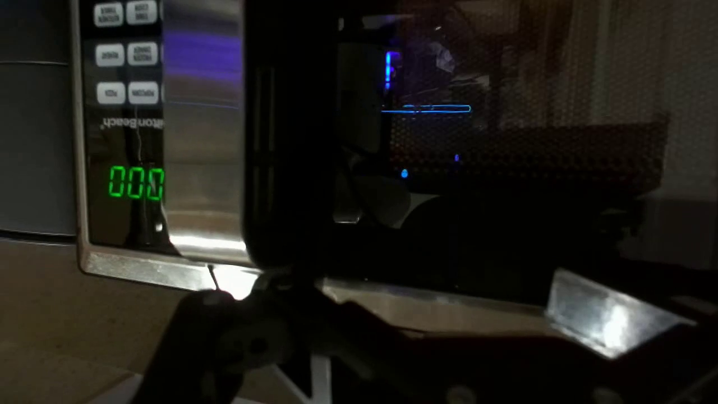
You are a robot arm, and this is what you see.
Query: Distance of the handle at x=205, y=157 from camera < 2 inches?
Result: No
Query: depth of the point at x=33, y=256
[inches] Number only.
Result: 28.8
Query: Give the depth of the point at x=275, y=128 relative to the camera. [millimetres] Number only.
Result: 134
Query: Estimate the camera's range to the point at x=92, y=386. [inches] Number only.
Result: 26.5
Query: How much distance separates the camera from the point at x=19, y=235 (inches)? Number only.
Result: 12.6
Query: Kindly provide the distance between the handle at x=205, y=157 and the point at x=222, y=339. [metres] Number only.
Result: 0.059
